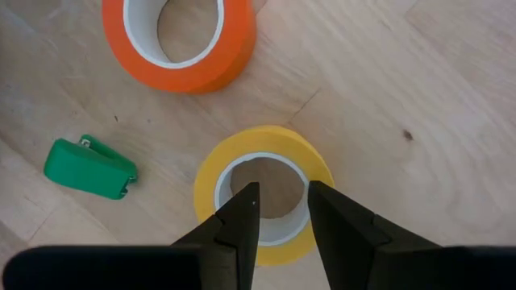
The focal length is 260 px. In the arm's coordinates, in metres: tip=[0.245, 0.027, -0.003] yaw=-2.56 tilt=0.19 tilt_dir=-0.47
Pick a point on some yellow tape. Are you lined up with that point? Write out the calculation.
Yellow tape: at (218, 174)
Where the gripper would land: (284, 185)
Error right in the picture ≈ -0.026 m
Error up in the picture ≈ 0.008 m
Picture right, in the arm's axes = (cos(yaw), sin(yaw)) = (cos(-2.56), sin(-2.56)) = (-0.836, -0.549)
Picture up, in the arm's axes = (-sin(yaw), cos(yaw)) = (0.549, -0.836)
Move = error right · picture right + error up · picture up = -0.026 · (-0.836, -0.549) + 0.008 · (0.549, -0.836) = (0.026, 0.008) m
Goal = tip + move = (0.245, 0.027) + (0.026, 0.008) = (0.271, 0.035) m
Distance to move = √(0.026² + 0.008²) = 0.027 m
Lined up (within 0.02 m)? 0.027 ≥ 0.02, so no
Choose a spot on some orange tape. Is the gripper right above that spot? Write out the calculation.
Orange tape: at (181, 40)
Where the gripper would land: (284, 185)
Error right in the picture ≈ -0.043 m
Error up in the picture ≈ 0.060 m
Picture right, in the arm's axes = (cos(yaw), sin(yaw)) = (cos(-2.56), sin(-2.56)) = (-0.836, -0.549)
Picture up, in the arm's axes = (-sin(yaw), cos(yaw)) = (0.549, -0.836)
Move = error right · picture right + error up · picture up = -0.043 · (-0.836, -0.549) + 0.060 · (0.549, -0.836) = (0.069, -0.027) m
Goal = tip + move = (0.245, 0.027) + (0.069, -0.027) = (0.314, 0.000) m
Distance to move = √(0.069² + (-0.027)²) = 0.074 m
Lined up (within 0.02 m)? 0.074 ≥ 0.02, so no
